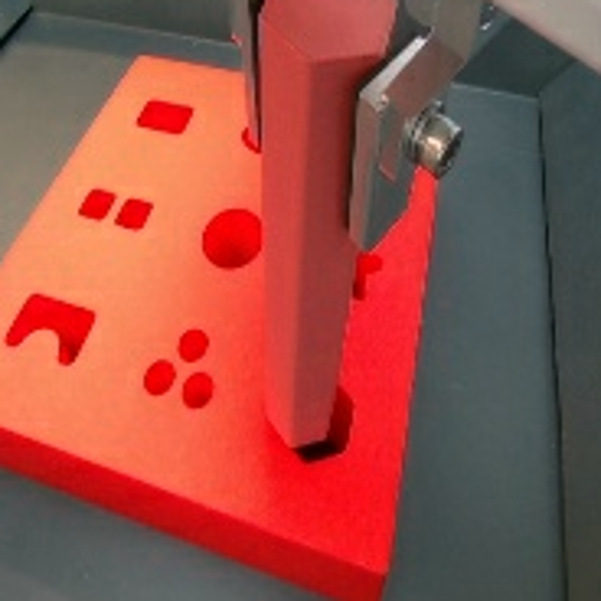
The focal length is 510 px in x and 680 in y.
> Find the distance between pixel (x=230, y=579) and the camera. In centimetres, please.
Pixel (x=230, y=579) sits about 25.3 cm away.
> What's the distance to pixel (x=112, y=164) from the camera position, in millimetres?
It's about 319 mm away.
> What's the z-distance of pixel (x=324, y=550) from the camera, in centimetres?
Pixel (x=324, y=550) sits about 21.1 cm away.
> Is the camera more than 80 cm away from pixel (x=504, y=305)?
no
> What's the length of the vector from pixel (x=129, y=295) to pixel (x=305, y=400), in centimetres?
I get 11.3 cm.
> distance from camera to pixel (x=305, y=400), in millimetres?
It's roughly 217 mm from the lens.
